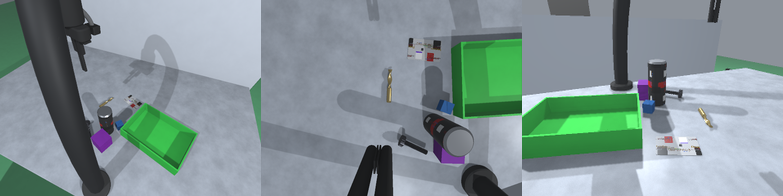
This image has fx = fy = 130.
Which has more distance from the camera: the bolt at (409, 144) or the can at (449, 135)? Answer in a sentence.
As for the can at (449, 135) and the bolt at (409, 144), the farther away is the bolt.
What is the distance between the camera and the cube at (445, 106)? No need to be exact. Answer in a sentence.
In this image, the depth of the cube at (445, 106) is roughly 32 cm.
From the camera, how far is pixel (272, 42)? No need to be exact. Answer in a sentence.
The depth of pixel (272, 42) is 33 cm.
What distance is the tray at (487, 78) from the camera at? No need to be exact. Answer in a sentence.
The tray at (487, 78) appears at a camera distance of 35 cm.
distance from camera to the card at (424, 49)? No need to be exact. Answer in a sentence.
Along the camera's viewing axis, the card at (424, 49) is 34 cm out.
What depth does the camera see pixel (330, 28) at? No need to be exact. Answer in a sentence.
The z-distance from the camera to pixel (330, 28) is 33 cm.
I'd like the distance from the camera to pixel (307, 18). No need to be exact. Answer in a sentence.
The depth at pixel (307, 18) is 33 cm.
